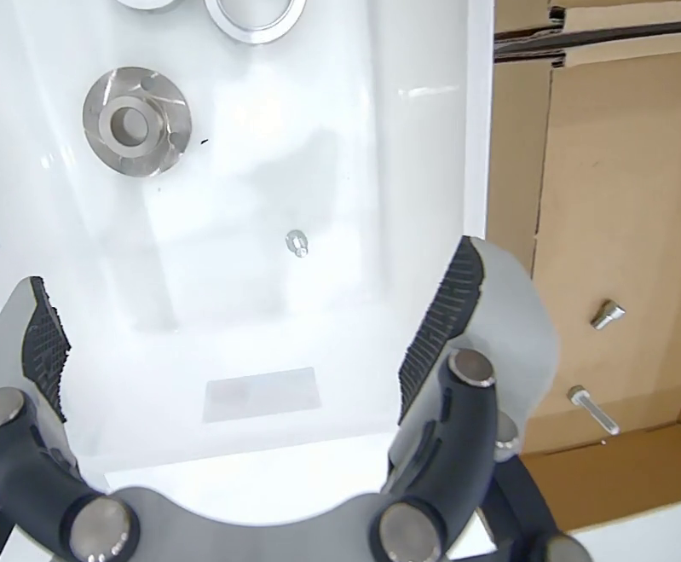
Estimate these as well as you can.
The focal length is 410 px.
Query: Which one is deeper in the image, pixel (x=297, y=336) or pixel (x=71, y=219)?
Result: pixel (x=297, y=336)
Query: Which one is deeper in the image, pixel (x=582, y=395) or pixel (x=479, y=128)?
Result: pixel (x=582, y=395)
Query: Which one is deeper in the image, pixel (x=114, y=286) or pixel (x=83, y=127)?
Result: pixel (x=114, y=286)
